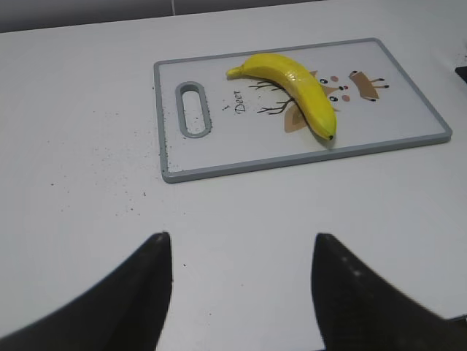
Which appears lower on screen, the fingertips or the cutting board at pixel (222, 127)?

the fingertips

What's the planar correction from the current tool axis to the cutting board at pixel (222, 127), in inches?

0.8 left and 1.7 down

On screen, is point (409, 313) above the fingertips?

no

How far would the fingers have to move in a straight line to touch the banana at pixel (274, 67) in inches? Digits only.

16.0

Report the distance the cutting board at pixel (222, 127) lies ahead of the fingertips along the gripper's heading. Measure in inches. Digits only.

13.6

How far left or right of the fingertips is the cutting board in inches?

0.8 left

